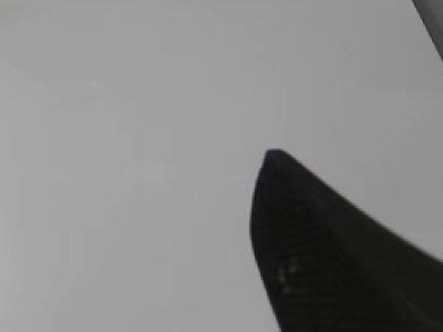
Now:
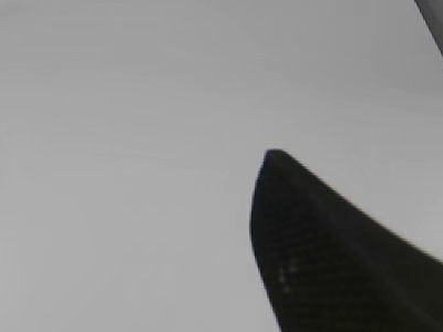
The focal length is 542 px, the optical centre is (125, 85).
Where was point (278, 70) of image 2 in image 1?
[277, 71]
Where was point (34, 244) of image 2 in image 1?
[34, 244]
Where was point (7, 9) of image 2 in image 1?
[6, 9]
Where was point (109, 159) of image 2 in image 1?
[108, 160]
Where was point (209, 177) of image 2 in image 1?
[209, 178]
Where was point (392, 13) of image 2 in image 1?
[390, 14]
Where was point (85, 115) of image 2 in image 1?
[85, 116]
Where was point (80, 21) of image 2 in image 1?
[79, 22]
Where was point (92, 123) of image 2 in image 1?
[92, 124]
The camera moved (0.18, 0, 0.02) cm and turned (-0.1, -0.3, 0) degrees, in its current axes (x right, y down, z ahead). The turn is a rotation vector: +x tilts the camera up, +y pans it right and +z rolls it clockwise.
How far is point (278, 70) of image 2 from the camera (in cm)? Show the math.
In image 1: (277, 71)
Lens distortion: small
With the camera's turn undone = (277, 71) rotated by (0.1, 0.3, 0) degrees = (280, 70)
Parallax in x = 280 - 278 = 2 px, too small to triangulate
Estimated depth ≈ 38.5 cm
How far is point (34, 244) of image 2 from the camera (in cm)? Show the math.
In image 1: (34, 244)
Lens distortion: small
With the camera's turn undone = (34, 244) rotated by (0.1, 0.3, 0) degrees = (37, 243)
Parallax in x = 37 - 34 = 3 px, too small to triangulate
Estimated depth ≈ 30.4 cm
